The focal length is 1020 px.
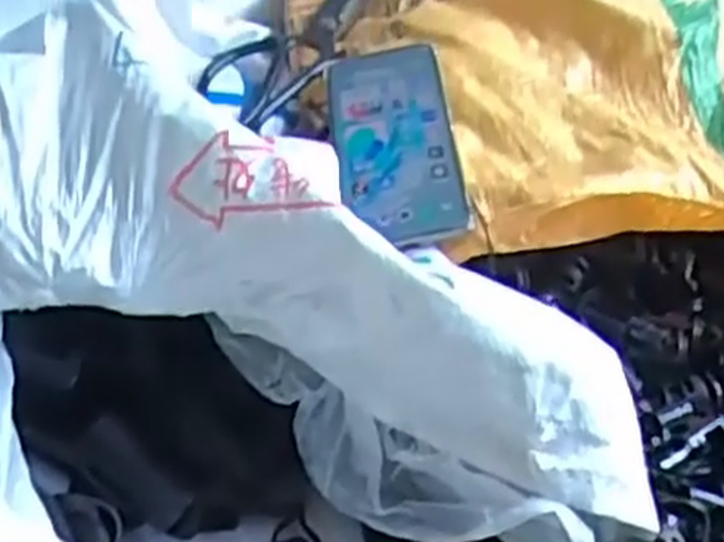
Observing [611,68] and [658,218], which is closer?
[658,218]

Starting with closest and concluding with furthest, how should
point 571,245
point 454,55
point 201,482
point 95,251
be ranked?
point 95,251, point 201,482, point 571,245, point 454,55

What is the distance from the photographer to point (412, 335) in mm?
436

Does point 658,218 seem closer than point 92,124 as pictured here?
No

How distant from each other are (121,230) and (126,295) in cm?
2.9

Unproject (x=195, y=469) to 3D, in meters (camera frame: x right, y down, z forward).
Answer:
(-0.081, 0.096, 0.494)

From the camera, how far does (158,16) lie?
27.26 inches

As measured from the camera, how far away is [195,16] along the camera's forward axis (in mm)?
703

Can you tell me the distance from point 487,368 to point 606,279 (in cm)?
20.4

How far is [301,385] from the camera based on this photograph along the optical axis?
484mm

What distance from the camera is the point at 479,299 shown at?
1.563ft

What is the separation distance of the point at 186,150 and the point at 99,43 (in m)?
0.08

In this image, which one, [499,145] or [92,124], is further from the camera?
[499,145]

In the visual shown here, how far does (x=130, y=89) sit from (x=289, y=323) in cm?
12.6

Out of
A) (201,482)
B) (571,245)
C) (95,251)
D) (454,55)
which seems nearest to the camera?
(95,251)

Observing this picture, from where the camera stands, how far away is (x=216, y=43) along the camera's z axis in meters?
0.71

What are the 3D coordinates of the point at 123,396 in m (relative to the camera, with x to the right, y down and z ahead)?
(-0.114, 0.060, 0.485)

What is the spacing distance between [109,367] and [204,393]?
0.05 meters

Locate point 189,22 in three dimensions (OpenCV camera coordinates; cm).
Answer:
(-11.9, -17.1, 70.1)

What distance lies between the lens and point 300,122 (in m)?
0.69

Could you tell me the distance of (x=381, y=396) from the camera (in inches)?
18.38

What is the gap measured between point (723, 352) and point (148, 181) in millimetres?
362

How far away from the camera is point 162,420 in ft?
1.60
